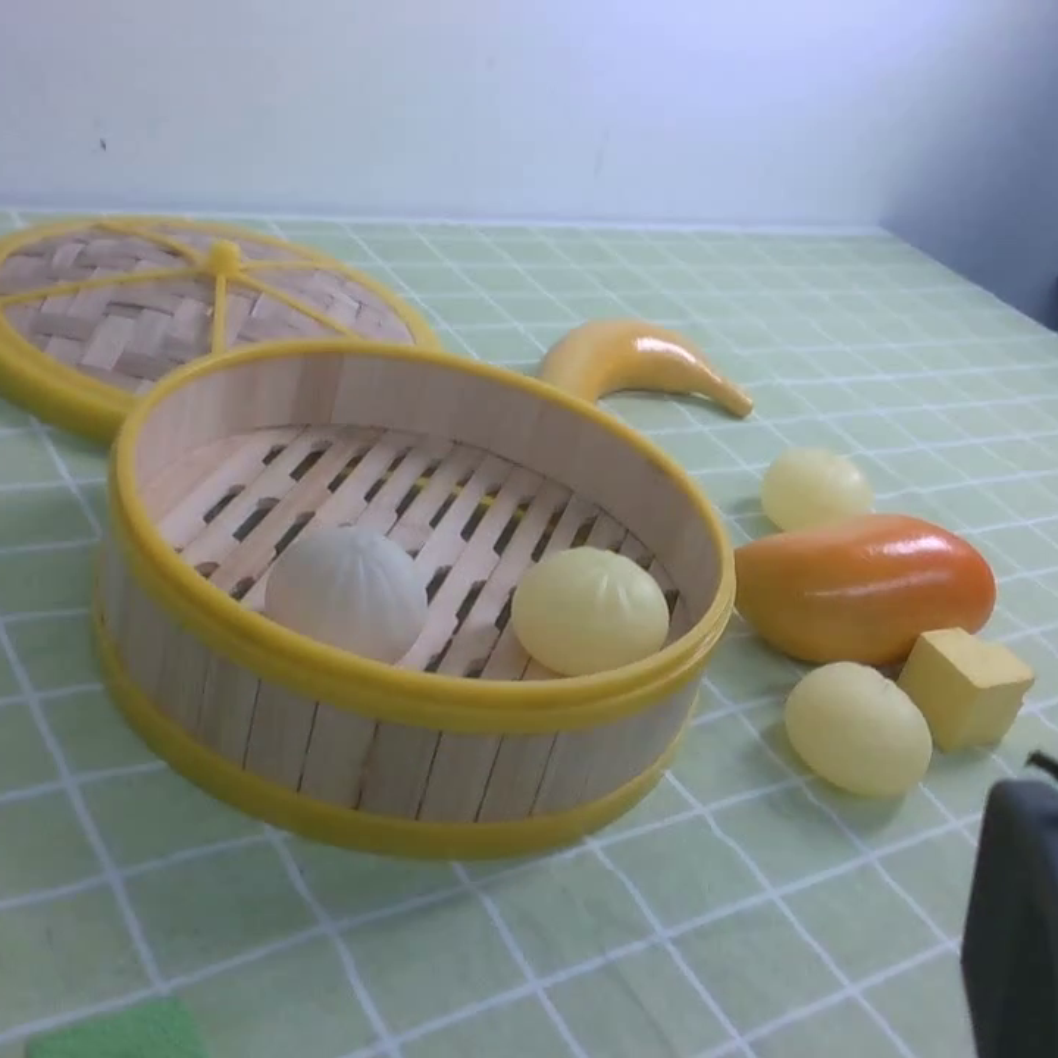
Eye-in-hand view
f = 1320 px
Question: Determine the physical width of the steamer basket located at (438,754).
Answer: around 7.7 in

